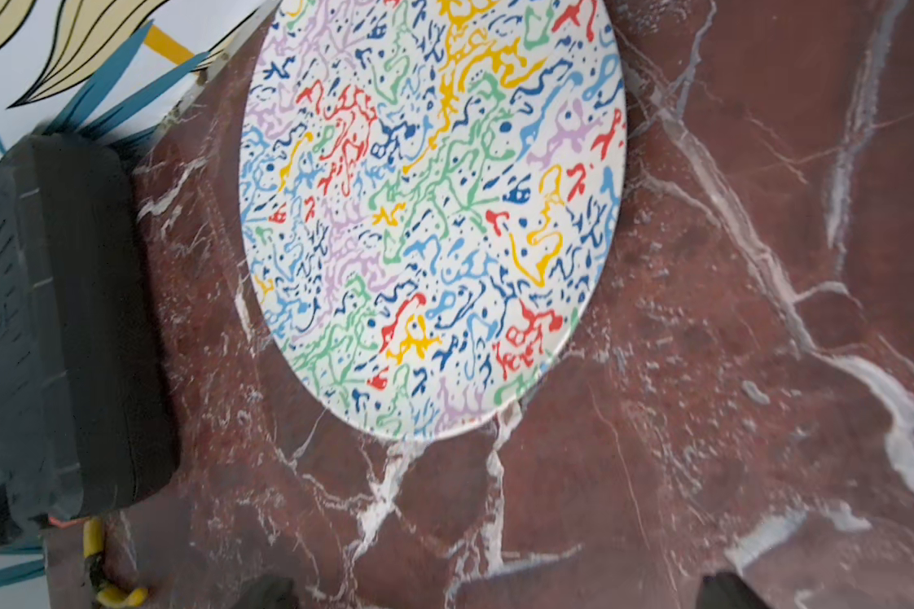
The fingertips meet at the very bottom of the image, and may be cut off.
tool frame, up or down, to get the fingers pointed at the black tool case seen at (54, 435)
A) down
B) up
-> A)
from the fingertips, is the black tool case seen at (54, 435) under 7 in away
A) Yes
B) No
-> B)
